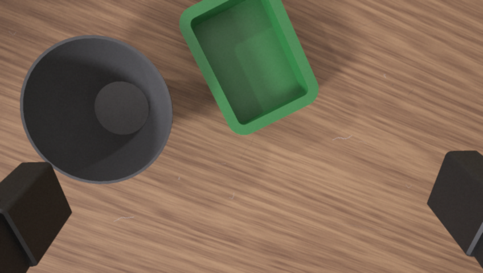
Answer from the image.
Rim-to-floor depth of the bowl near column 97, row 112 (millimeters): 41
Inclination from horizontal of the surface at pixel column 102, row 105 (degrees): 0
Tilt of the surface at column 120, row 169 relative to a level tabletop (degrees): 68
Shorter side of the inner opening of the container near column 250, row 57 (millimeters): 52
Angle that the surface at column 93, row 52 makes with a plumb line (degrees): 27
